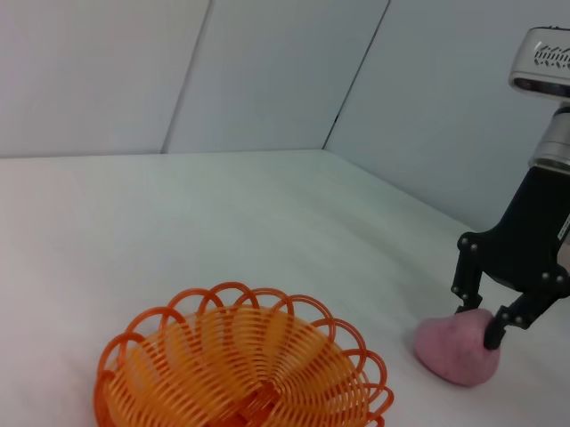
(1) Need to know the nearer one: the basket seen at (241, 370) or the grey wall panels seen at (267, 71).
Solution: The basket.
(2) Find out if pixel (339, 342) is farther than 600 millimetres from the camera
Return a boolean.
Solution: False
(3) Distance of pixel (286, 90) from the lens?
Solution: 690 millimetres.
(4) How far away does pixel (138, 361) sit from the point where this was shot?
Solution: 257 millimetres.
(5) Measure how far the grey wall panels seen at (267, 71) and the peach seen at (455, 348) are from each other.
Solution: 391 millimetres.
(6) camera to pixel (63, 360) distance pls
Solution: 276 millimetres.
